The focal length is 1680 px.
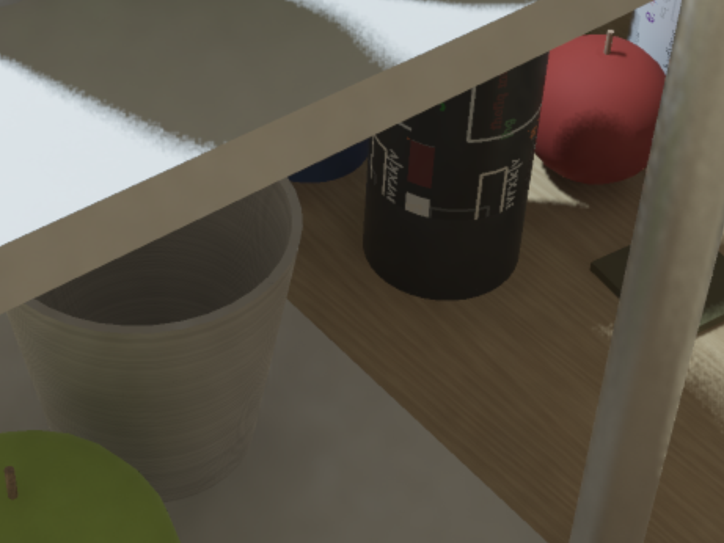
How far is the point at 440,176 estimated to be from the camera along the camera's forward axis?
57.6 centimetres

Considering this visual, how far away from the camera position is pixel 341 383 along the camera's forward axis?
1.859 ft

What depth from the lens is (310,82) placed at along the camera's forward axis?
0.960ft

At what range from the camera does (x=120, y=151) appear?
0.908 feet

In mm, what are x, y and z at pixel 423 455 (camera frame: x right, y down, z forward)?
(20, 60, 545)

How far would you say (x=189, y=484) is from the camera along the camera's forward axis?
20.61 inches

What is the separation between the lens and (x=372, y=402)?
0.561 metres

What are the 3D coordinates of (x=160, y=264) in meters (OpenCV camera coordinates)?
(-0.065, -0.002, 0.548)

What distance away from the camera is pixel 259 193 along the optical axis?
0.515 metres

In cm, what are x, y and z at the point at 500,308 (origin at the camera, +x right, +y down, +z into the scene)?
(5.1, 1.4, 61.6)

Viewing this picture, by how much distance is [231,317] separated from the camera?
46.4 centimetres

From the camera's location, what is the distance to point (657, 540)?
54.2 centimetres
